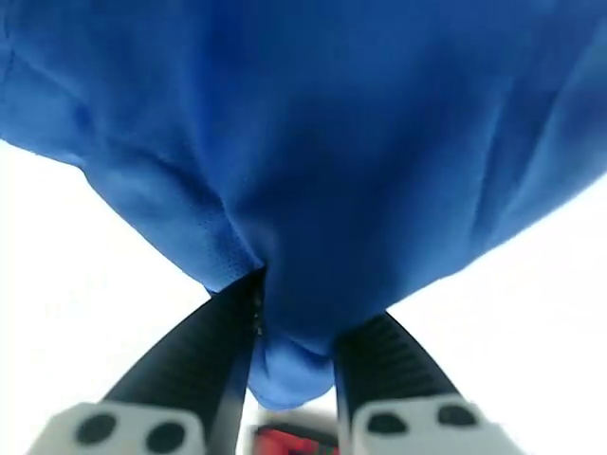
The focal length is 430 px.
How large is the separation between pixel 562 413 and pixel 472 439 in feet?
0.494

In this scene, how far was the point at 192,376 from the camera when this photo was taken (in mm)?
89

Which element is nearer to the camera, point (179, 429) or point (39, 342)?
point (179, 429)

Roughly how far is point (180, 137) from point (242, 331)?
0.067 meters

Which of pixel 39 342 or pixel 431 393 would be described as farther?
pixel 39 342

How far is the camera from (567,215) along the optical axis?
152 millimetres

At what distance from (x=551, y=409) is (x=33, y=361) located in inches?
9.96

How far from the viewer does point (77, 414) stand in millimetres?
72

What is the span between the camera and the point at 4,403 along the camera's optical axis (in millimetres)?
242

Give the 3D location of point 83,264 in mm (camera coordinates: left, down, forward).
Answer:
(103, 17, 192)

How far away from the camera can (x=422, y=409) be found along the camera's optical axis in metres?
0.077

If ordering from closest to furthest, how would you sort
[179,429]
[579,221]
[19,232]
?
[179,429]
[579,221]
[19,232]

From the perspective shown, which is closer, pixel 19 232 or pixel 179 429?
pixel 179 429

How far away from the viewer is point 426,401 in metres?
0.079

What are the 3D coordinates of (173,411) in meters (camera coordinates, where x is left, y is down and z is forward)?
(0.024, 0.032, 0.074)

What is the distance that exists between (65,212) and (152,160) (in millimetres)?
70

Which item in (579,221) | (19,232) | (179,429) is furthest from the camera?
(19,232)

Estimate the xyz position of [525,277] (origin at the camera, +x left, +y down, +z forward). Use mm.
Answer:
(-82, 19, 164)

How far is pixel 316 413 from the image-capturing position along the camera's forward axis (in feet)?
0.681

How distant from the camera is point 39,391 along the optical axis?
23.2cm

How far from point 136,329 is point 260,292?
0.340ft

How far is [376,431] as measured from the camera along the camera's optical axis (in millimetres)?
72

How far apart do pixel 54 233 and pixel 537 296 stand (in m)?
0.202
